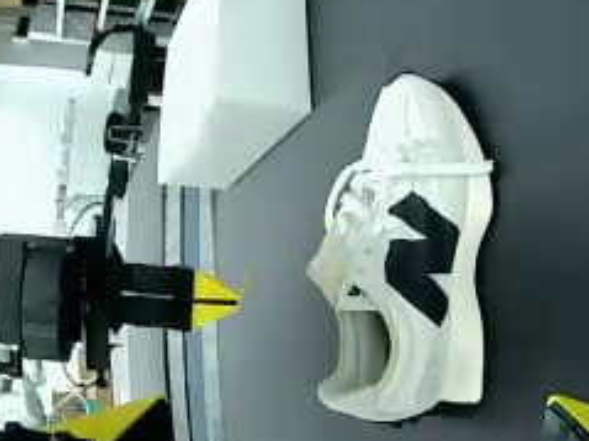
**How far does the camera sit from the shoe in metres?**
About 0.391 metres

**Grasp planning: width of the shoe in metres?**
About 0.121 metres

